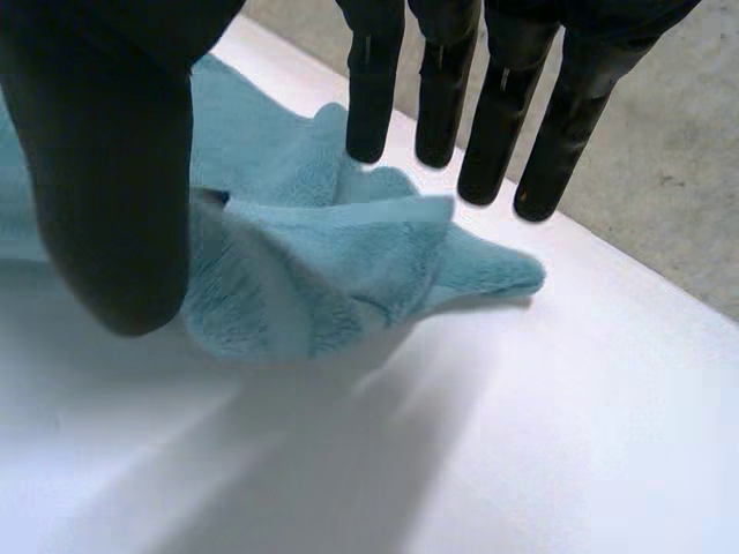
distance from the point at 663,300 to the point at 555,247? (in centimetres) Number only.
14.3
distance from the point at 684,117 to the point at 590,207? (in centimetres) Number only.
15.0
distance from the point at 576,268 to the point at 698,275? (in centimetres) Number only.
20.2
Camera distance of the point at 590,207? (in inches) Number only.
25.2
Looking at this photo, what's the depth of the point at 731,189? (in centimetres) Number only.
55.5
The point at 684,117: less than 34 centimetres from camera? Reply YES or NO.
NO
